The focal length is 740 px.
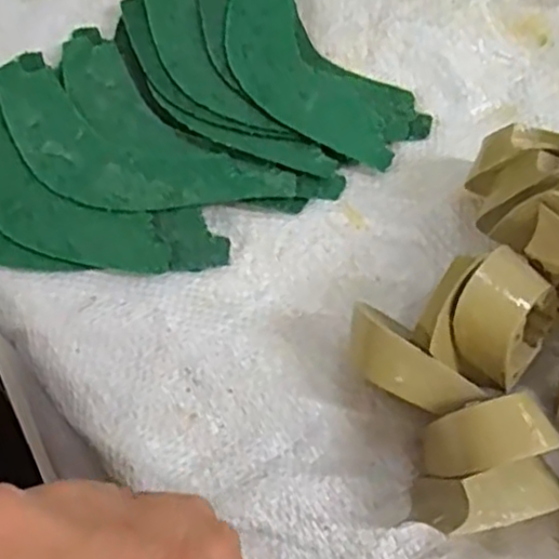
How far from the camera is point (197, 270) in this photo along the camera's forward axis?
0.314 meters

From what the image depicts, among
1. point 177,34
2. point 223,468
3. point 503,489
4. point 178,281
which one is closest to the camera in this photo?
point 503,489

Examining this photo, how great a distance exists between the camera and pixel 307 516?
273 mm

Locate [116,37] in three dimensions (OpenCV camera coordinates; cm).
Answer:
(-8.1, -12.0, 36.3)

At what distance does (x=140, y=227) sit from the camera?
0.315m

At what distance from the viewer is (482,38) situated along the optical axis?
36.1 cm

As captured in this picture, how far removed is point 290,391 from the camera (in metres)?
0.292

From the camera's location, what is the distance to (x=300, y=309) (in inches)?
12.09

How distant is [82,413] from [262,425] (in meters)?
0.070

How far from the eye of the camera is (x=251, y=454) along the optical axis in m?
0.283

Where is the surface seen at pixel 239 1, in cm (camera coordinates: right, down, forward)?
(-2.0, -13.8, 36.0)

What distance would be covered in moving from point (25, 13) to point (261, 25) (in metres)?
0.119

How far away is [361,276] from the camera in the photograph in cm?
31.5

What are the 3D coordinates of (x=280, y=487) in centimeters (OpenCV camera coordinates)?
(0.1, 7.5, 27.6)

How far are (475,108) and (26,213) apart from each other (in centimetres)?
21.3

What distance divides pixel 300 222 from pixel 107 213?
83 millimetres

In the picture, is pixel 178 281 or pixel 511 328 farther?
pixel 178 281

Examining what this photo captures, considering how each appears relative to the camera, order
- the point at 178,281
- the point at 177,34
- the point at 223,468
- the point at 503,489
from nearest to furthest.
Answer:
the point at 503,489, the point at 223,468, the point at 178,281, the point at 177,34

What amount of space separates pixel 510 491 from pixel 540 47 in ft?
0.737

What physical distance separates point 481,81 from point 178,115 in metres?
0.149

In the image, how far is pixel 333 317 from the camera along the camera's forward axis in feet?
1.014

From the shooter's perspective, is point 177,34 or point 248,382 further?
point 177,34
